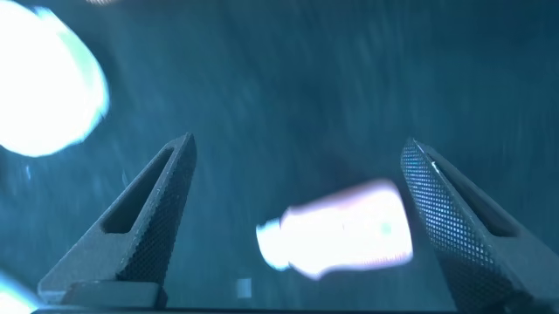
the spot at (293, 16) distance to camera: 199 millimetres
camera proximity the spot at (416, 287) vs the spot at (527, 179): the spot at (527, 179)
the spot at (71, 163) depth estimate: 264 millimetres
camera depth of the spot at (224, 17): 207 millimetres
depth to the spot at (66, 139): 227 millimetres
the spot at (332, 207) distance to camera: 228 millimetres
